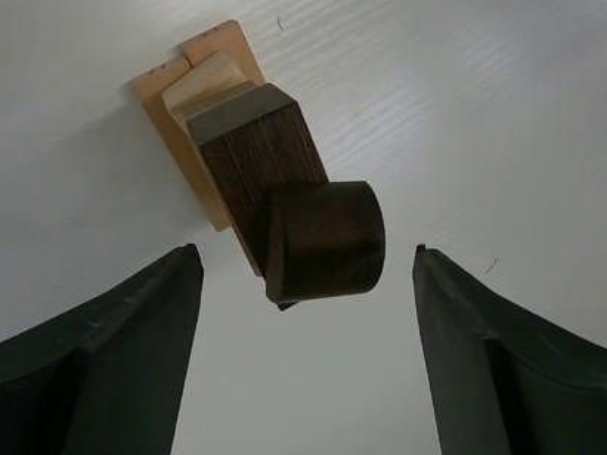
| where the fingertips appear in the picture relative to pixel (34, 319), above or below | above |
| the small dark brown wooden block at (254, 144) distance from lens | 0.158 metres |
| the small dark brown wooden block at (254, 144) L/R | left |
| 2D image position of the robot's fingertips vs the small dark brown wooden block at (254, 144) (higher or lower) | lower |
